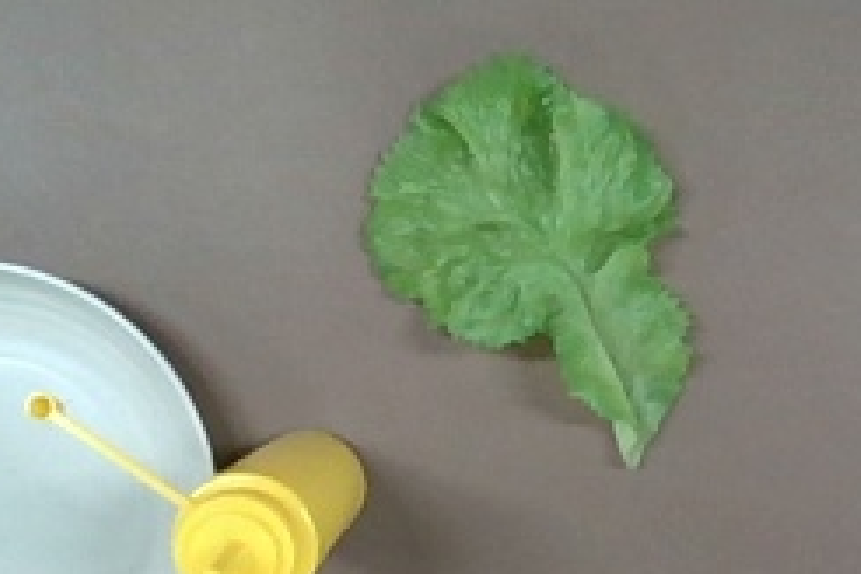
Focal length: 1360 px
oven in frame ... no
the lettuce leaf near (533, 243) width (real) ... 146 millimetres
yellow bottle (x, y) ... (274, 516)
